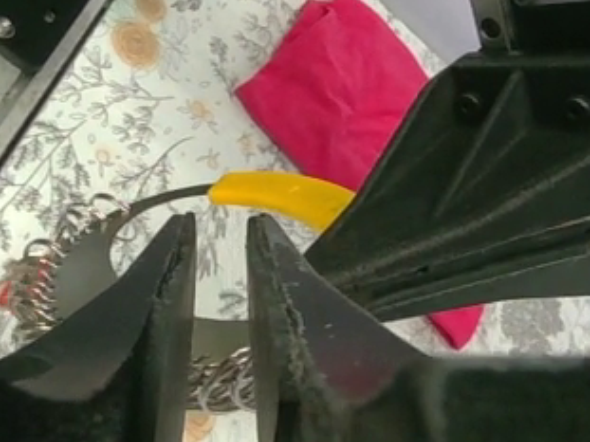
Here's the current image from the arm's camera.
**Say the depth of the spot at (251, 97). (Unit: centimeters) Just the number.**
57

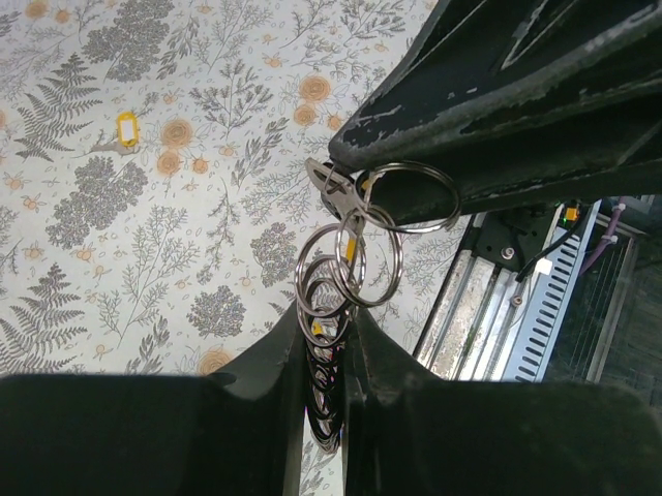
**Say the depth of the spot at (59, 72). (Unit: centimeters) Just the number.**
52

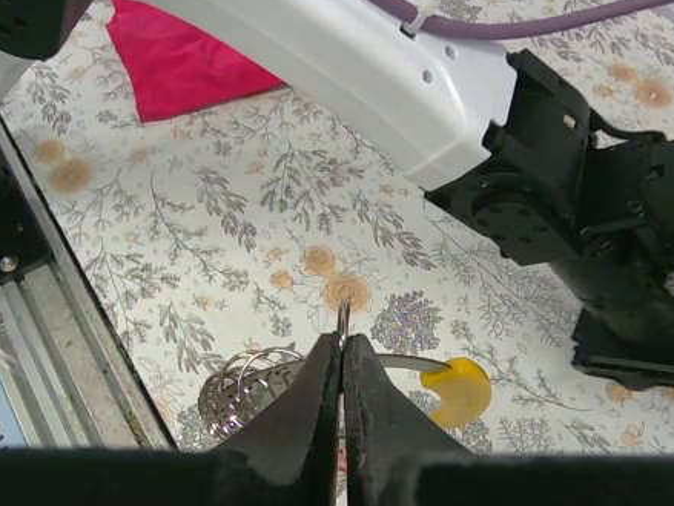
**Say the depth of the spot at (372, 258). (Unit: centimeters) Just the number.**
54

